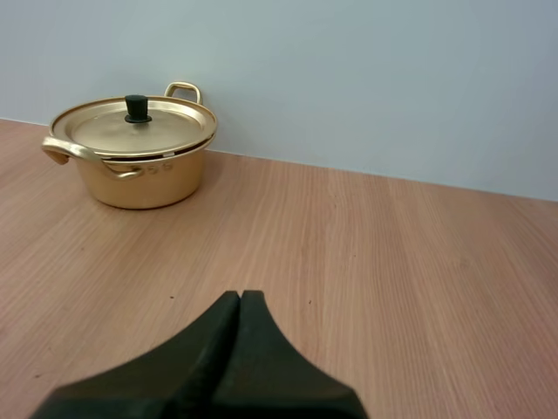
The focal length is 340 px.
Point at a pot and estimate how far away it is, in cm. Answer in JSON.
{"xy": [135, 169], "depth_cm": 31.9}
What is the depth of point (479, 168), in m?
0.460
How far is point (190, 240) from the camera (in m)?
0.330
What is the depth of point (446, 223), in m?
0.402
